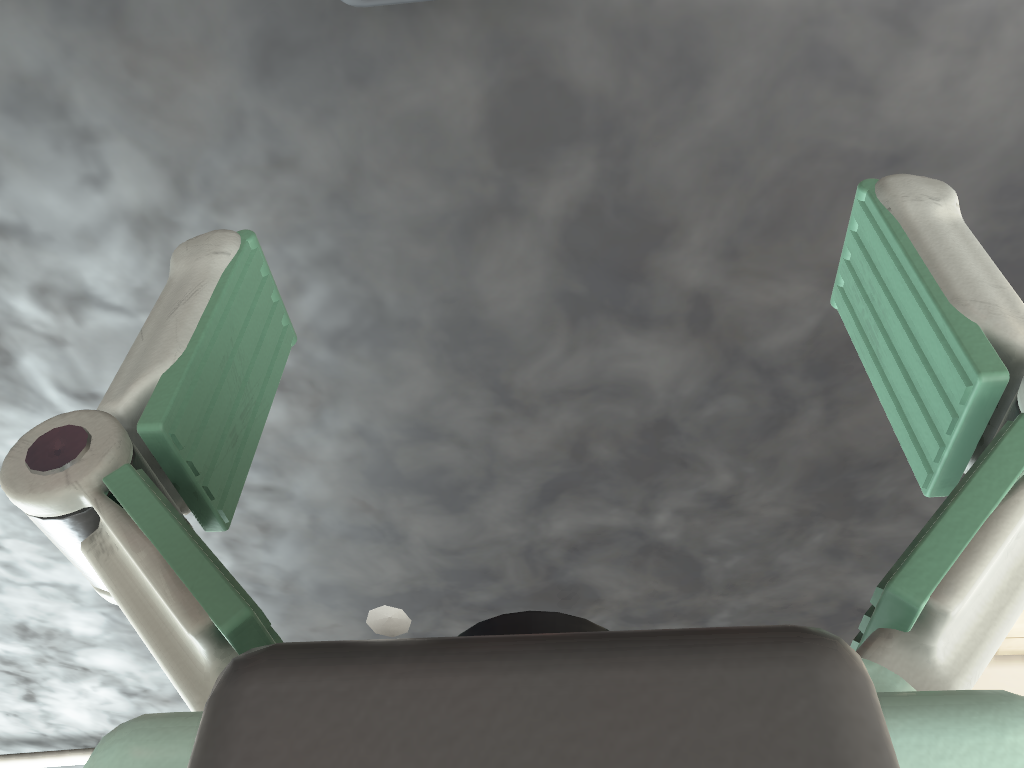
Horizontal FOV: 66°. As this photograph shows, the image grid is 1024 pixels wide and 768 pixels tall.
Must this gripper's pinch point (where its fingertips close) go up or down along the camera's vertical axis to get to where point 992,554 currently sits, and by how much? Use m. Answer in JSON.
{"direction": "down", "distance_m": 0.037}

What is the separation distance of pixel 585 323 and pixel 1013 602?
28.8cm

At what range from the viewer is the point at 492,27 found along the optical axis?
268 millimetres

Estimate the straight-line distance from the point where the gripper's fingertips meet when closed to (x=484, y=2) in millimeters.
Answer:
167

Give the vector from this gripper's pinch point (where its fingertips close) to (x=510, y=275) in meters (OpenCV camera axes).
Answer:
(-0.007, -0.027, 0.209)

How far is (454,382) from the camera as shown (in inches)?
15.42

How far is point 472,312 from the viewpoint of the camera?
0.359 metres

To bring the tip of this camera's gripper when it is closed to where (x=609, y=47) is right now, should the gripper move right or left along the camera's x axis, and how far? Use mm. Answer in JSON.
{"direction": "right", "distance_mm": 27}

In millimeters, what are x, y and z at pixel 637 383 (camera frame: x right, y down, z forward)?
(62, 0, 390)

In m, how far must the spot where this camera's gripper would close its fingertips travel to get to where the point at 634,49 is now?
0.171

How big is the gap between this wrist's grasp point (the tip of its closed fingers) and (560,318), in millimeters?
227

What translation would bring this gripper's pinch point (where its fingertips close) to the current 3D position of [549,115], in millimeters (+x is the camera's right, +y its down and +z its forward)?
(7, -78, 156)

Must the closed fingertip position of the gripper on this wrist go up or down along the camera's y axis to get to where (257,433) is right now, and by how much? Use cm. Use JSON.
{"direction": "down", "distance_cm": 2.9}

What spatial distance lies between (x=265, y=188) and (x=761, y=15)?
195mm

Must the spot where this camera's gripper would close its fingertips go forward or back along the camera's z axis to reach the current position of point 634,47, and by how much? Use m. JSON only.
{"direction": "forward", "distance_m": 0.137}

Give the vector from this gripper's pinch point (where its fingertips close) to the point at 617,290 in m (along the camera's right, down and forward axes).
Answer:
(0.040, -0.021, 0.214)

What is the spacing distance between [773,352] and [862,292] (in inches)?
10.22

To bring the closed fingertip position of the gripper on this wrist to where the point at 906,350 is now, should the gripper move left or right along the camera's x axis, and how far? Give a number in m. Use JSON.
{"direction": "right", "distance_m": 0.048}

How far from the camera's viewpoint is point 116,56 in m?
0.278

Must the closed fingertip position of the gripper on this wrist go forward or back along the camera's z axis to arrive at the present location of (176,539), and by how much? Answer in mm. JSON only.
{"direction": "back", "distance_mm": 48}
